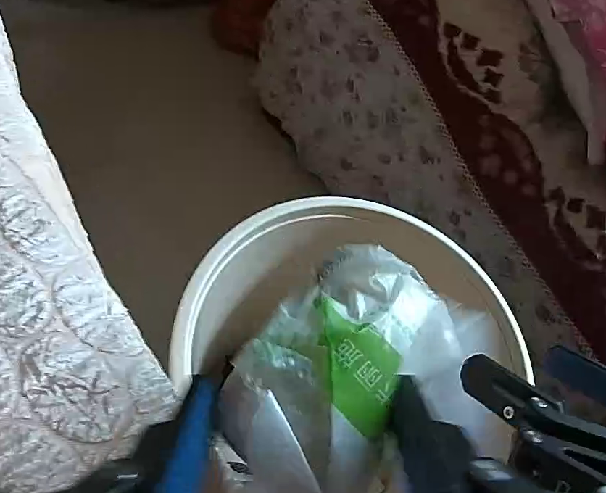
shallower of the spot at x=247, y=14 and the spot at x=163, y=190: The spot at x=163, y=190.
viewer distance to the spot at x=491, y=193: 50 cm.
the spot at x=452, y=61 camera distance: 51 cm.
the spot at x=104, y=46 camera distance: 95 cm.
